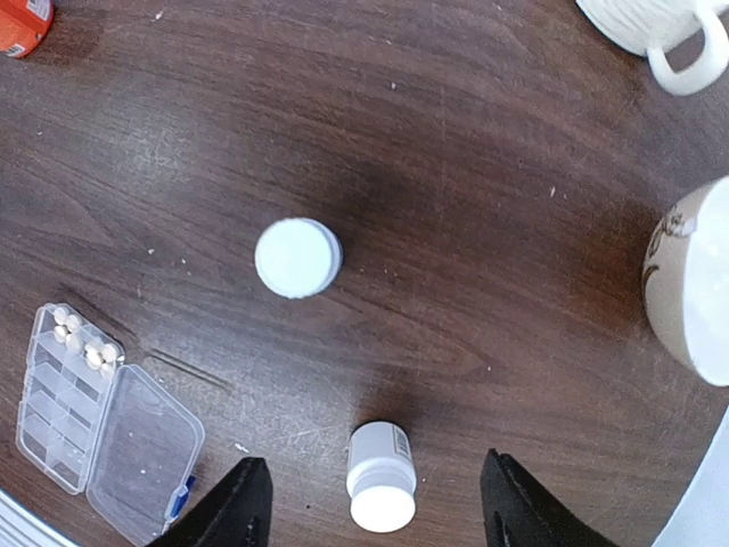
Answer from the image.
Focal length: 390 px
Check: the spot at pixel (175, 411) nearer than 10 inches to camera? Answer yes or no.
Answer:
Yes.
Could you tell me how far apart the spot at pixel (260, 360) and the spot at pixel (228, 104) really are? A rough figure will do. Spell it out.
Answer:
Six inches.
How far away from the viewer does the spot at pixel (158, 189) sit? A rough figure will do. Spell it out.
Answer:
Eight inches.
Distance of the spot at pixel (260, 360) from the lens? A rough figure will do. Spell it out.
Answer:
Eight inches.
